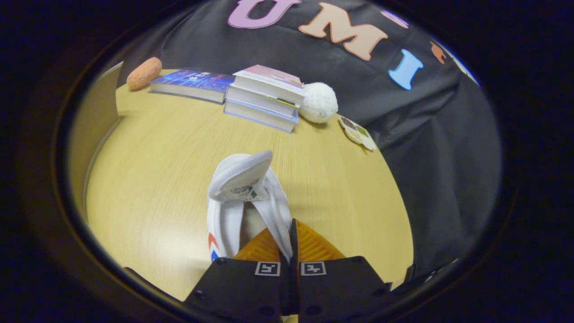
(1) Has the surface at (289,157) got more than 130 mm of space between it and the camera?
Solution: Yes
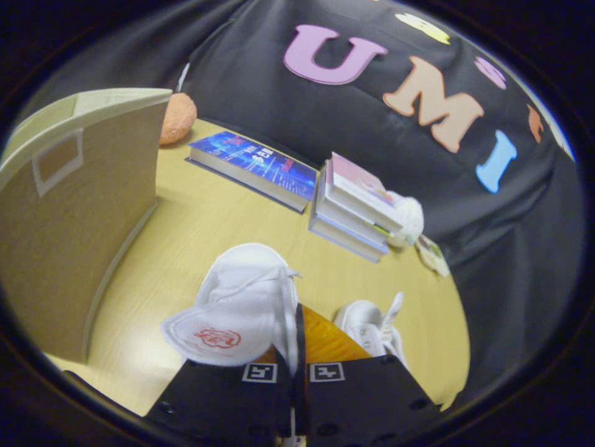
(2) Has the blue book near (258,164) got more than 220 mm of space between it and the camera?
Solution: Yes
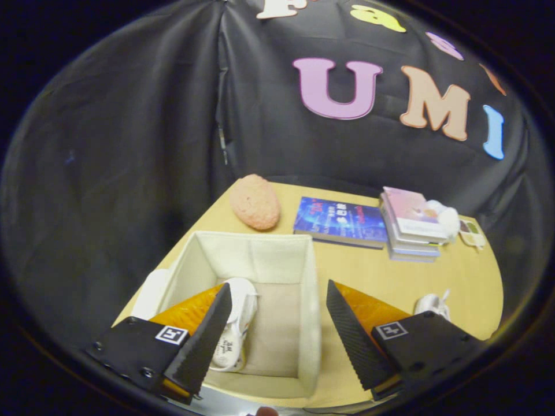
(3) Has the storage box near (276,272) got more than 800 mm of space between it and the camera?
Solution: No
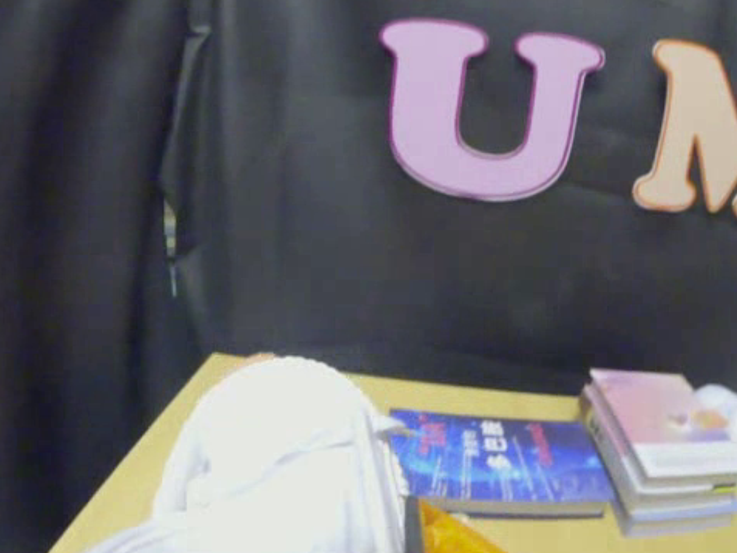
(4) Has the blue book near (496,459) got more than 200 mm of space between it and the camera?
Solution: Yes
